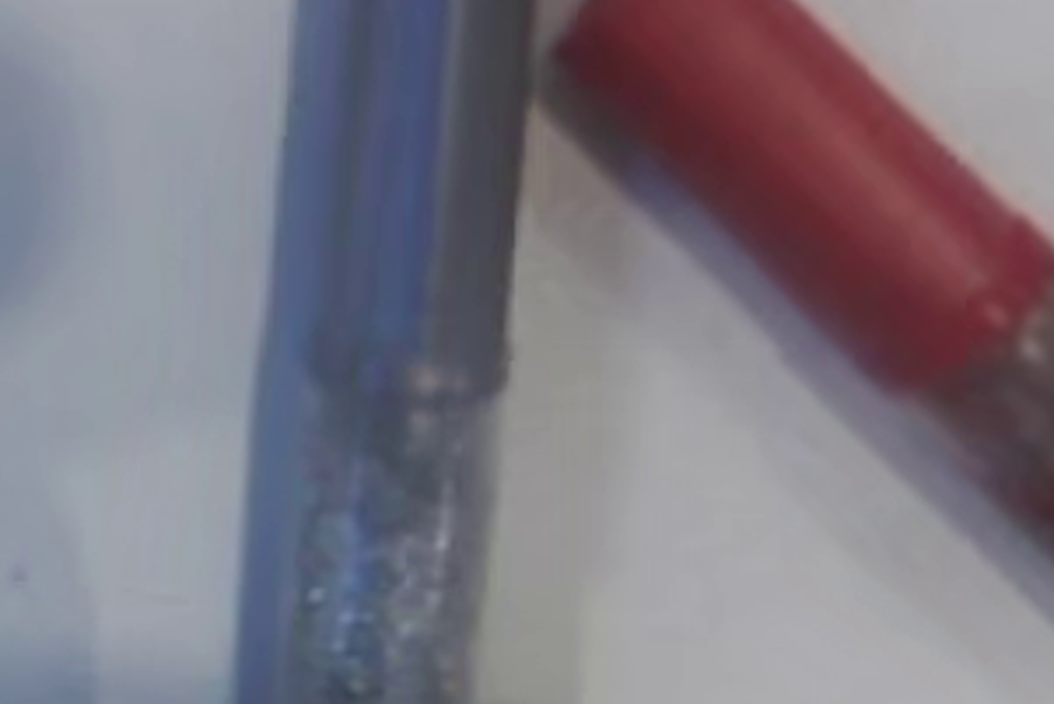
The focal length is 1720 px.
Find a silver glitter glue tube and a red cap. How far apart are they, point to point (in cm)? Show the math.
Silver glitter glue tube: pixel (414, 327), depth ≈ 11.1 cm
Red cap: pixel (887, 239), depth ≈ 10.9 cm
Offset across the image ≈ 3.0 cm
Depth offset = 11.1 − 10.9 = 0.2 cm
Straight-line distance = √(offset across the image² + depth offset²) = √(3.0² + 0.2²) = 3.0 cm
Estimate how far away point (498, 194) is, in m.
0.111
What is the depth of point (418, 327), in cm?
11.1
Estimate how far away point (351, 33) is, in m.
0.110
